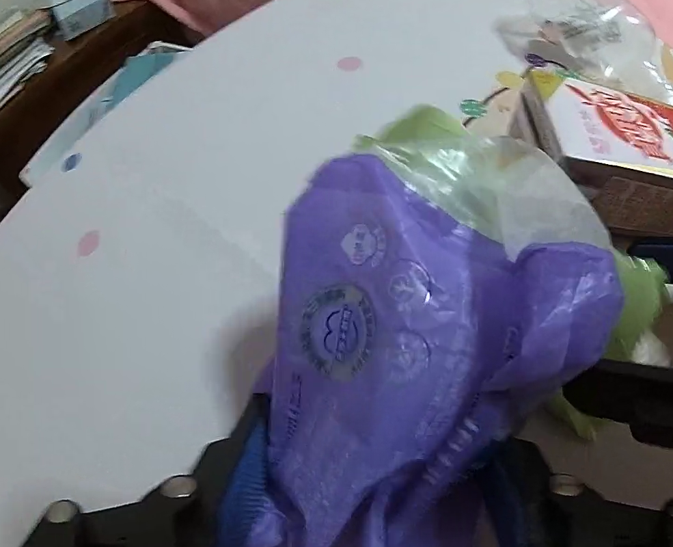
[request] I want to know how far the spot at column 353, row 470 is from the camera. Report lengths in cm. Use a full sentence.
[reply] Seen from the camera, the spot at column 353, row 470 lies at a depth of 7.5 centimeters.
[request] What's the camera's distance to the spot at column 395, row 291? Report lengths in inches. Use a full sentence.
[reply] In this image, the depth of the spot at column 395, row 291 is roughly 3.0 inches.
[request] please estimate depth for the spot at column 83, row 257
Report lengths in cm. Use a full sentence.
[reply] From the viewpoint of this photo, the spot at column 83, row 257 is 15.9 centimeters away.
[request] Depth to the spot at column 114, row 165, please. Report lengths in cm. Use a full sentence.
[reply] The estimated depth of the spot at column 114, row 165 from the camera is 18.0 centimeters.
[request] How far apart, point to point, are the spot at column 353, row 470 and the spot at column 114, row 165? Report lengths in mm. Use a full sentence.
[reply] The spot at column 114, row 165 lies at a distance from the spot at column 353, row 470 of about 178 millimeters.
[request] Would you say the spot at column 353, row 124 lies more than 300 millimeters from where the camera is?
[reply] nope
